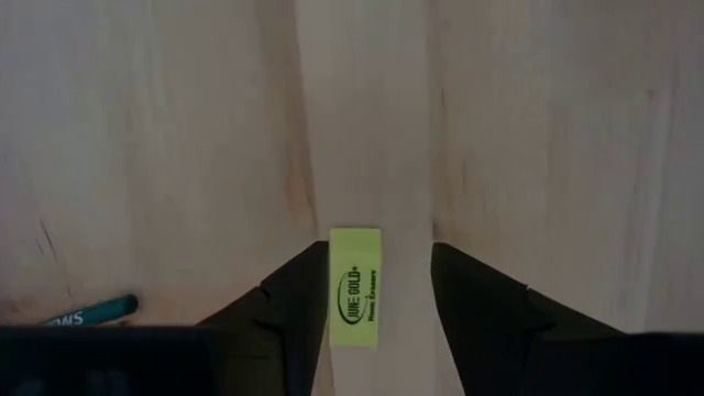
Q: Estimate how much forward motion is left before the fingertips draw level with the teal crayon at pixel column 103, row 312.
A: 0.022 m
Q: From the tips of the fingers, how far forward along the approach axis is the rectangular yellow-green eraser at pixel column 355, row 242?
A: 0.034 m
Q: In the wrist camera, up or down from the end effector centerline, how far is the teal crayon at pixel column 103, row 312?
A: 0.036 m down
Q: How far to the left or right of where the gripper is pointing is the teal crayon at pixel column 103, row 312?
A: 0.111 m to the left
Q: How far do I need to slide sideways to line up with the rectangular yellow-green eraser at pixel column 355, row 242?
A: 0.010 m to the left
